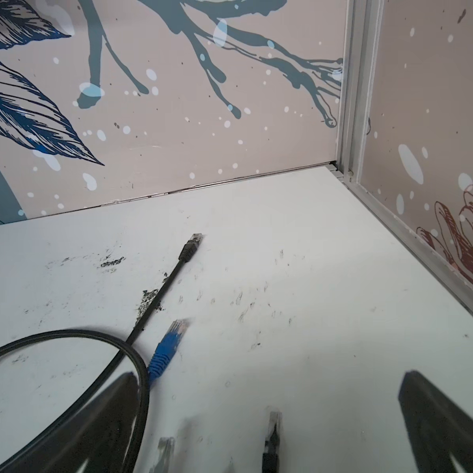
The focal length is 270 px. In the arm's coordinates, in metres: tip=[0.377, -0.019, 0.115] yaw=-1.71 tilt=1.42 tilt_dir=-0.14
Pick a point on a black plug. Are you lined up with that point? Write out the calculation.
Black plug: pixel (272, 434)
Spot straight below the gripper: below the image
Gap right in the image: about 0.000 m
Gap up in the image: about 0.022 m
Image right, in the arm's axes = (cos(yaw), sin(yaw)) = (cos(-1.71), sin(-1.71)) = (-0.139, -0.990)
Image up, in the arm's axes = (-sin(yaw), cos(yaw)) = (0.990, -0.139)
Move = gap right * image right + gap up * image up = 0.000 * (-0.139, -0.990) + 0.022 * (0.990, -0.139) = (0.022, -0.003) m
Target = tip + move = (0.377, -0.019) + (0.022, -0.003) = (0.399, -0.022) m
Length of the move = sqrt(0.022^2 + (-0.003)^2) = 0.022 m
Lined up (within 0.02 m)? 0.022 >= 0.02, so no
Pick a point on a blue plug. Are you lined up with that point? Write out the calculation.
Blue plug: pixel (170, 344)
Spot straight below the gripper: below the image
Gap right in the image: about -0.085 m
Gap up in the image: about 0.084 m
Image right, in the arm's axes = (cos(yaw), sin(yaw)) = (cos(-1.71), sin(-1.71)) = (-0.139, -0.990)
Image up, in the arm's axes = (-sin(yaw), cos(yaw)) = (0.990, -0.139)
Move = gap right * image right + gap up * image up = -0.085 * (-0.139, -0.990) + 0.084 * (0.990, -0.139) = (0.095, 0.072) m
Target = tip + move = (0.377, -0.019) + (0.095, 0.072) = (0.472, 0.053) m
Length of the move = sqrt(0.095^2 + 0.072^2) = 0.119 m
Lined up (within 0.02 m)? 0.119 >= 0.02, so no
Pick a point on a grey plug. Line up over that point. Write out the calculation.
Grey plug: pixel (166, 448)
Spot straight below the gripper: below the image
Gap right in the image: about -0.070 m
Gap up in the image: about 0.017 m
Image right, in the arm's axes = (cos(yaw), sin(yaw)) = (cos(-1.71), sin(-1.71)) = (-0.139, -0.990)
Image up, in the arm's axes = (-sin(yaw), cos(yaw)) = (0.990, -0.139)
Move = gap right * image right + gap up * image up = -0.070 * (-0.139, -0.990) + 0.017 * (0.990, -0.139) = (0.027, 0.067) m
Target = tip + move = (0.377, -0.019) + (0.027, 0.067) = (0.404, 0.048) m
Length of the move = sqrt(0.027^2 + 0.067^2) = 0.072 m
Already lined up (within 0.02 m)? 0.072 >= 0.02, so no
